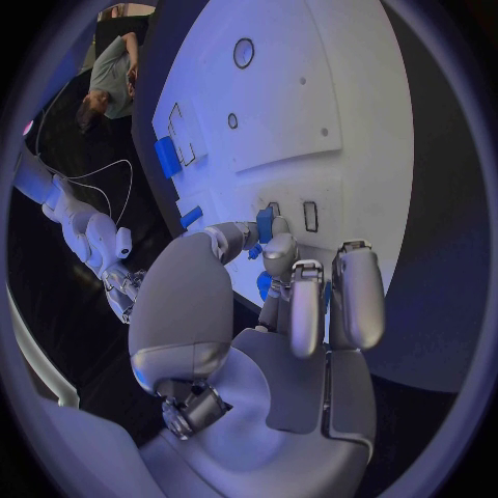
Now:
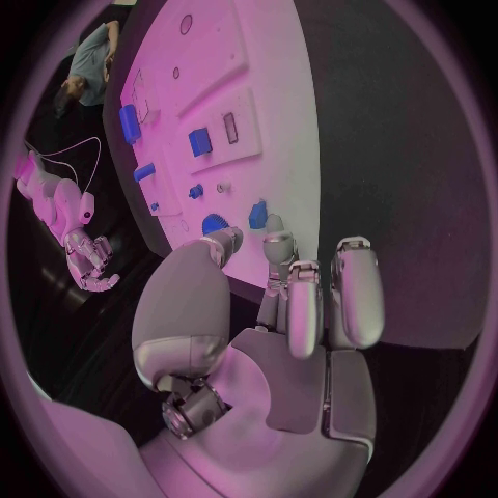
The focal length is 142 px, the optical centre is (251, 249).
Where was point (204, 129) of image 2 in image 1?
[275, 204]
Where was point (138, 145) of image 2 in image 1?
[178, 178]
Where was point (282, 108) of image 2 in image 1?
[372, 215]
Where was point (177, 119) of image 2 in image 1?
[234, 174]
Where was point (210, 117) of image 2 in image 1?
[283, 194]
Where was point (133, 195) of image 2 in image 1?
[170, 217]
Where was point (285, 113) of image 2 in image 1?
[374, 221]
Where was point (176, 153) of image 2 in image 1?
[231, 207]
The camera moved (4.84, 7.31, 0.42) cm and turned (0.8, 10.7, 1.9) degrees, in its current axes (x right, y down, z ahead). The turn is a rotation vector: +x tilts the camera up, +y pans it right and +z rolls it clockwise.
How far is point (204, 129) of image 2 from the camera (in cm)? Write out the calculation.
In image 1: (275, 204)
Lens distortion: too large to triangulate
Depth ~ 12.8 cm
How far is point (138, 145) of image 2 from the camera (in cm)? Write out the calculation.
In image 1: (178, 178)
Lens distortion: too large to triangulate
Depth ~ 21.4 cm
